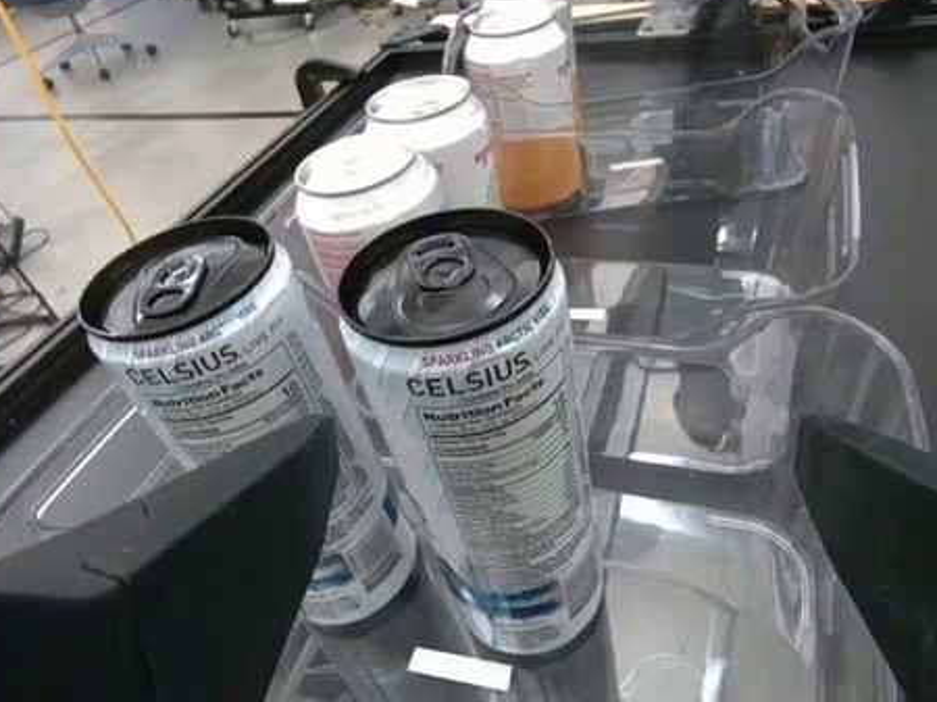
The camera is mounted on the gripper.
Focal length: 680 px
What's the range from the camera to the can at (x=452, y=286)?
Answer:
It's 16 cm away.
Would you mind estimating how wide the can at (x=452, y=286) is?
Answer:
5 cm
